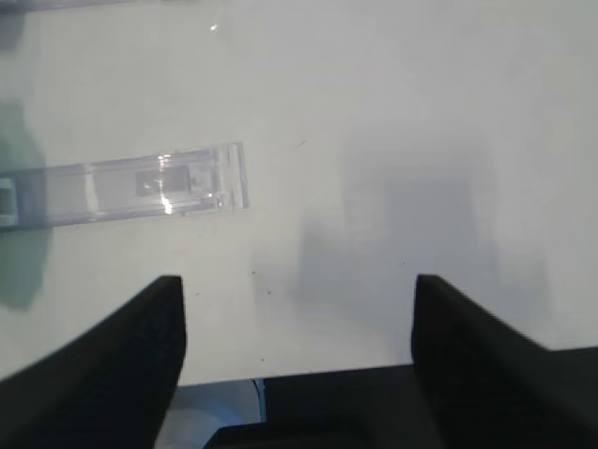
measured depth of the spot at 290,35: 27.0 centimetres.
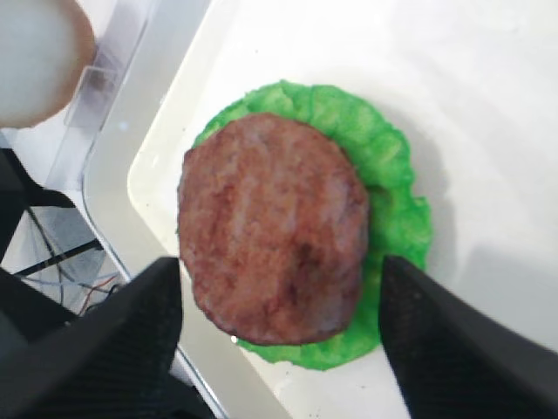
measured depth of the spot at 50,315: 42.2 centimetres.
